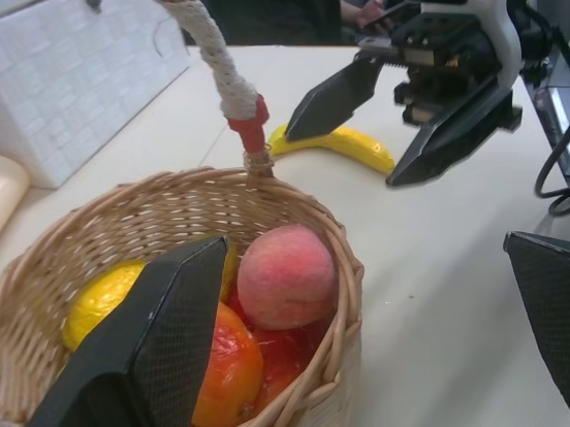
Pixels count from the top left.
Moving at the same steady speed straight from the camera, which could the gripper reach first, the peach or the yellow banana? The peach
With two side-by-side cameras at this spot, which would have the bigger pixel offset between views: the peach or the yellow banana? The peach
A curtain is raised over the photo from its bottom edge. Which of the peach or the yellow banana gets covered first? The peach
